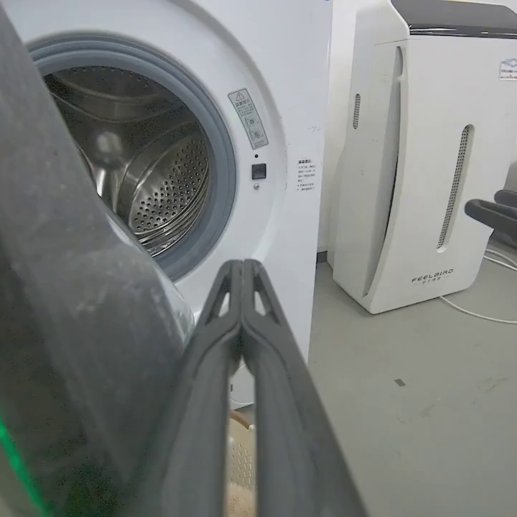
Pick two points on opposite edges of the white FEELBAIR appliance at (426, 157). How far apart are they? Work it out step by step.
Actual span: about 41.2 cm
Edges: (343, 147), (507, 168)
Span in the image = sqrt((507 - 343)^2 + (168 - 147)^2) = 165 px
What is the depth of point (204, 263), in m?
0.539
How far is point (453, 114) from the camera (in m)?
0.743
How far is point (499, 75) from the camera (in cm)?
73.5
